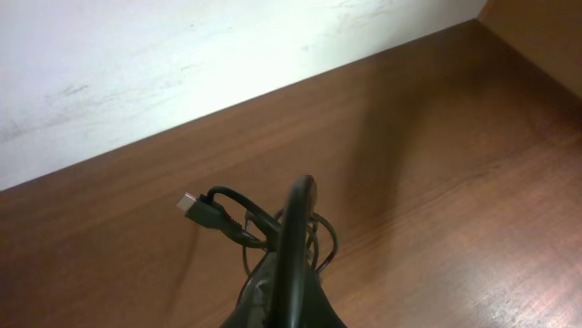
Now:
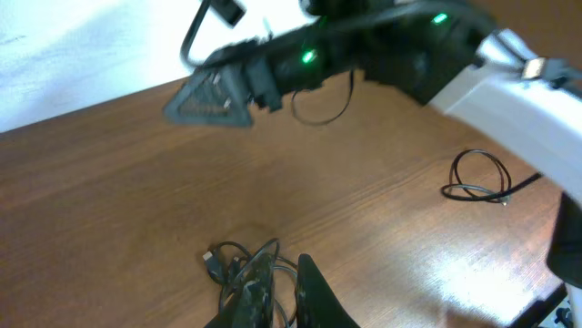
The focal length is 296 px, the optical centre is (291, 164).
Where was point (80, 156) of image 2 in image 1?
[128, 186]
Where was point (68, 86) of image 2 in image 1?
[119, 124]
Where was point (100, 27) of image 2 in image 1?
[147, 73]
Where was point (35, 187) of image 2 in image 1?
[91, 214]
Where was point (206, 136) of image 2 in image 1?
[239, 163]
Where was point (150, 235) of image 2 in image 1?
[189, 258]
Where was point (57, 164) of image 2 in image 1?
[109, 194]
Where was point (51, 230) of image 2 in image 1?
[103, 254]
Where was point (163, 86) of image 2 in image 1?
[199, 119]
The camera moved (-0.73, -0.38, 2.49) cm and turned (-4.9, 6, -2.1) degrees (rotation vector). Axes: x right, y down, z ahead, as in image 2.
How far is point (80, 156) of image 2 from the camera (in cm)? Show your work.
Same point in image 1: (128, 186)
Lens distortion: small
With the camera's turn undone = (128, 186) rotated by (4.9, -6, 2.1) degrees = (85, 154)
Disparity in x = 85 - 80 = 5 px, too small to triangulate
Depth ≈ 52.8 cm
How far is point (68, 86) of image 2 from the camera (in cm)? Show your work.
Same point in image 1: (119, 124)
Lens distortion: small
With the camera's turn undone = (119, 124) rotated by (4.9, -6, 2.1) degrees = (73, 87)
Disparity in x = 73 - 68 = 5 px, too small to triangulate
Depth ≈ 51.0 cm
